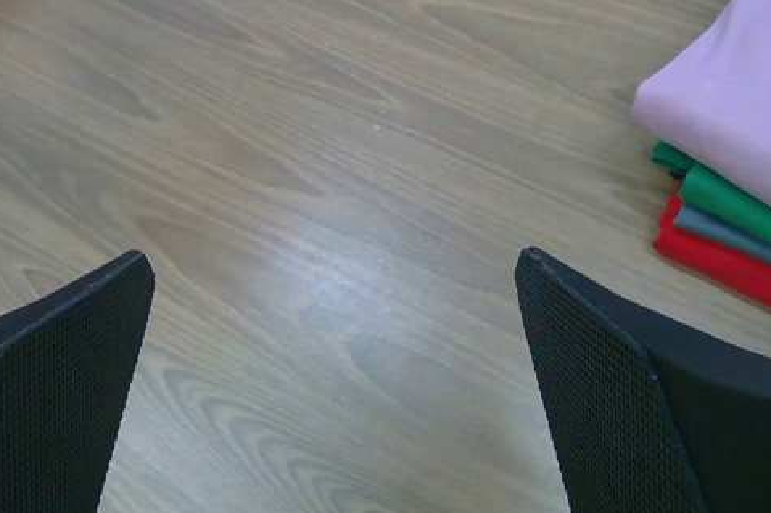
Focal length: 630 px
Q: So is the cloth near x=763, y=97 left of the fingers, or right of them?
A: right
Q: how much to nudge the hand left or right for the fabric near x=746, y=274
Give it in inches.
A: right by 7.5 inches
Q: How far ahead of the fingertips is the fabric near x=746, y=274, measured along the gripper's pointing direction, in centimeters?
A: about 7.4 centimeters
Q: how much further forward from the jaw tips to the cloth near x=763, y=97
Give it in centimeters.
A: about 11.4 centimeters
